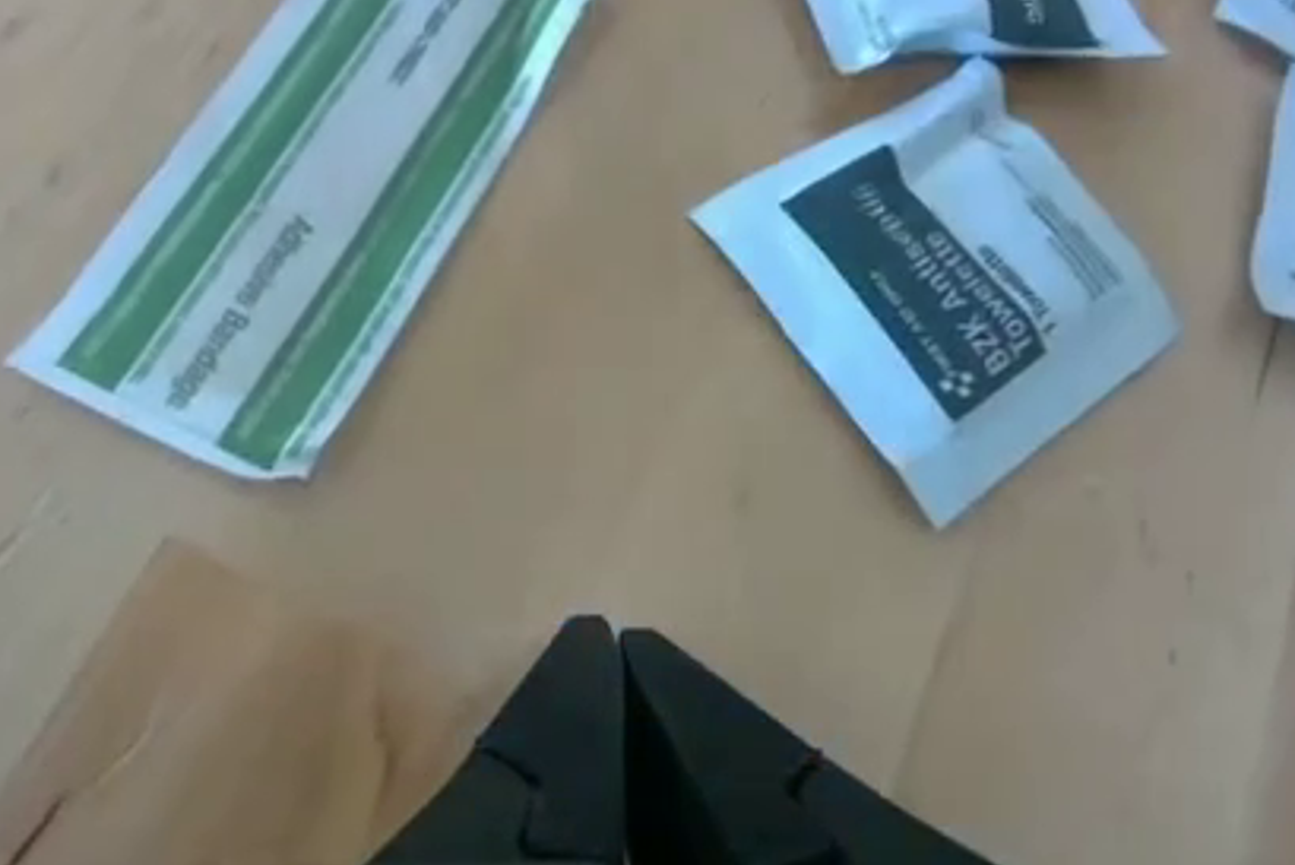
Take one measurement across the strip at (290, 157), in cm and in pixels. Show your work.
Real size ≈ 3.6 cm
Edges: (206, 101), (446, 261)
Apparent size = √((446 − 206)² + (261 − 101)²) = 288 px
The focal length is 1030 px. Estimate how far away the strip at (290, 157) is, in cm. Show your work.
Distance = focal length × real size ÷ apparent size = 1030 × 3.6 ÷ 288 = 12.9 cm
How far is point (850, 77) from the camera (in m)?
0.149
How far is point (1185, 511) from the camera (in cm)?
13.9
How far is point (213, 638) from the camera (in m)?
0.109
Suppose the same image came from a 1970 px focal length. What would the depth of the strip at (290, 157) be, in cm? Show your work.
Distance = focal length × real size ÷ apparent size = 1970 × 3.6 ÷ 288 = 24.6 cm
